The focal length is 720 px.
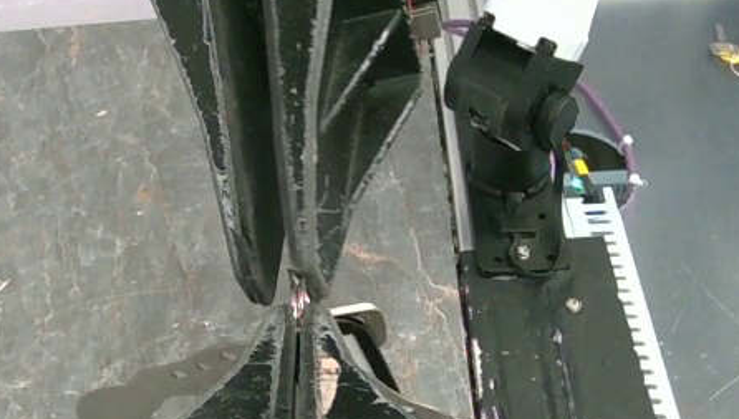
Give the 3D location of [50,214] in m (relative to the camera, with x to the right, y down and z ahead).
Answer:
(-0.283, 0.004, 0.612)

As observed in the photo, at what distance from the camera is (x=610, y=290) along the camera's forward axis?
0.542 meters

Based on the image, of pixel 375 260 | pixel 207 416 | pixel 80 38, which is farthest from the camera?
pixel 80 38

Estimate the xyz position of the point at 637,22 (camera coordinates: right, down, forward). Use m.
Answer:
(0.262, -0.184, 0.737)

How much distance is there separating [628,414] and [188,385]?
11.92 inches

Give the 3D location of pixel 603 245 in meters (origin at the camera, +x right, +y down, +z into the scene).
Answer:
(0.178, 0.029, 0.567)

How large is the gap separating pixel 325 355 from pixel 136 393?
0.436m

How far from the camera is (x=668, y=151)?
627mm

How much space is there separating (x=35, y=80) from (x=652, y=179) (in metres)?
0.605

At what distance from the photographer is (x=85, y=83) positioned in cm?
72.1

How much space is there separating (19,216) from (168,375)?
0.739ft

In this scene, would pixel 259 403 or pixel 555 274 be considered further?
pixel 555 274

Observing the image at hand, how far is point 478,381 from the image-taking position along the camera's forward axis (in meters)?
0.504

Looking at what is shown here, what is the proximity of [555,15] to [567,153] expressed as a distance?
177 mm

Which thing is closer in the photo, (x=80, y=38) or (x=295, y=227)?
(x=295, y=227)

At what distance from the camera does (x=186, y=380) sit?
0.509 metres

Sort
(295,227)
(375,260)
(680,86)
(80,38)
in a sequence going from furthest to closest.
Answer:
1. (80,38)
2. (680,86)
3. (375,260)
4. (295,227)

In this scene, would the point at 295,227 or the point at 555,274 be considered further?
the point at 555,274

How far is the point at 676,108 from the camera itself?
0.659 m

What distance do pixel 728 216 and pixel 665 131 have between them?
0.318ft

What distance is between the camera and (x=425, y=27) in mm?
209

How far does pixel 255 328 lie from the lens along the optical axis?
0.535 m

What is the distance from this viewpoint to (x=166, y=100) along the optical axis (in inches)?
27.55
